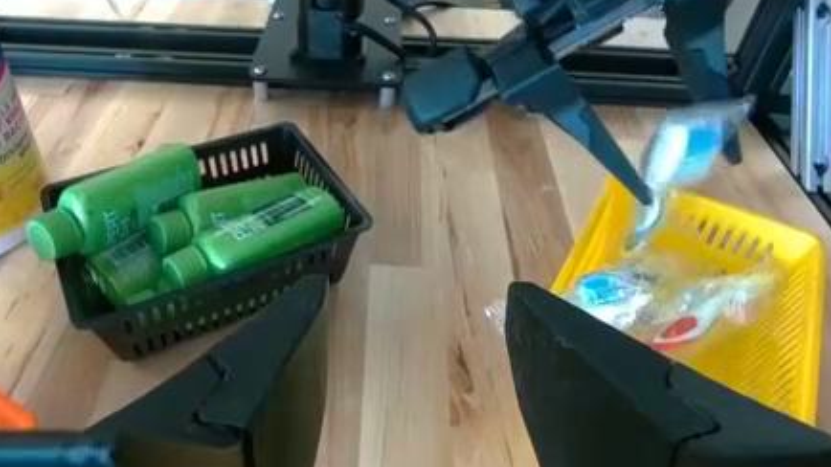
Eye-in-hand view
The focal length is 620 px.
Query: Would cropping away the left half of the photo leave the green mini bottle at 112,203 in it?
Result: No.
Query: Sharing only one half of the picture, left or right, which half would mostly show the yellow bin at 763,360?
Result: Right.
